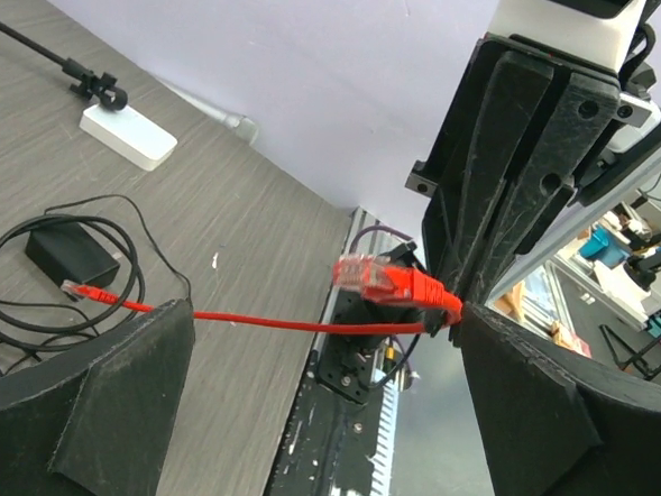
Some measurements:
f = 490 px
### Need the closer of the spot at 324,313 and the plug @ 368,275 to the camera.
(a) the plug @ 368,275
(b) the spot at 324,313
a

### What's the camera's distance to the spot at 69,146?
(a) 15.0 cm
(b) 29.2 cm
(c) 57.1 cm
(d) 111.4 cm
c

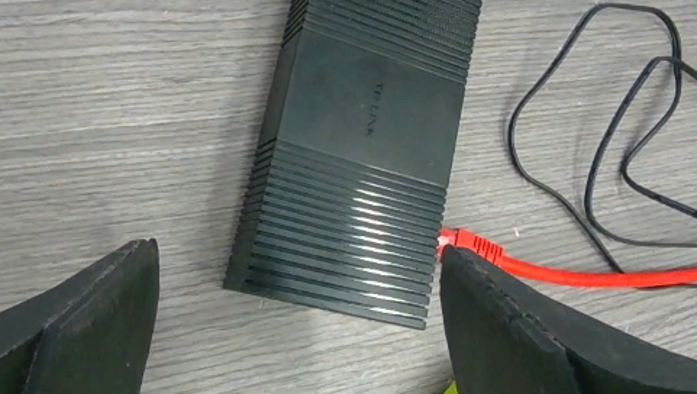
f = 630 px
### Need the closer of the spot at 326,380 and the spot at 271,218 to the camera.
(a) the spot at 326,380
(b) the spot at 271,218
b

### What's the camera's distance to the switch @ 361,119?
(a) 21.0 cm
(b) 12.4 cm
a

